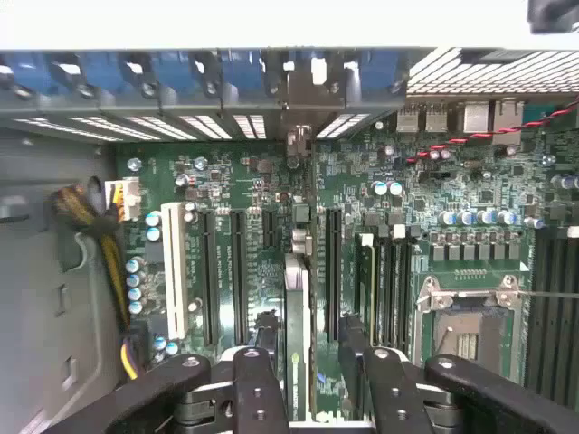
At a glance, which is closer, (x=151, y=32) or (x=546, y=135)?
(x=151, y=32)

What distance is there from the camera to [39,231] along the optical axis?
15.9cm

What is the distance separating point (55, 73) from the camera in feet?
0.351

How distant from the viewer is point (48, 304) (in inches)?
6.48

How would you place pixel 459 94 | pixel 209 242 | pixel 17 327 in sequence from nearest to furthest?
pixel 17 327, pixel 459 94, pixel 209 242

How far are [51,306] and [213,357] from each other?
10.8 cm

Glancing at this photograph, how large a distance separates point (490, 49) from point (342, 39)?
0.035 metres

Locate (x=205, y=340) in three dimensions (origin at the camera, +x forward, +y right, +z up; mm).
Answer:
(236, -55, -79)

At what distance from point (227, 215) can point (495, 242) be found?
0.181 meters

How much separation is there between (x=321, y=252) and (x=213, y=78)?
144 mm

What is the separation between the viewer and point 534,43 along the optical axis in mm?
80

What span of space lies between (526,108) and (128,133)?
0.233 meters

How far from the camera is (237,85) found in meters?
0.112

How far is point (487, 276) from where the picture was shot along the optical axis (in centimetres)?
24.2

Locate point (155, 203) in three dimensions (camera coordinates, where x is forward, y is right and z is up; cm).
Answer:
(22.6, -8.5, 1.1)

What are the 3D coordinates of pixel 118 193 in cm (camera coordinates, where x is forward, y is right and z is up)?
(19.9, -9.6, 1.5)

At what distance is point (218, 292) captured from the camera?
235 millimetres

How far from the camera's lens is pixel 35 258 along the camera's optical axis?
6.13 inches

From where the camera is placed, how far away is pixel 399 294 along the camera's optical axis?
239mm

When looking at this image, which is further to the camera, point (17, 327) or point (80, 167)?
point (80, 167)

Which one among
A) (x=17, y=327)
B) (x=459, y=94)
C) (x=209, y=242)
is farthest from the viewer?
(x=209, y=242)

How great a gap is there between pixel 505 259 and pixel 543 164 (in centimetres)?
6.8

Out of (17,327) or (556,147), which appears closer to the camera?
(17,327)
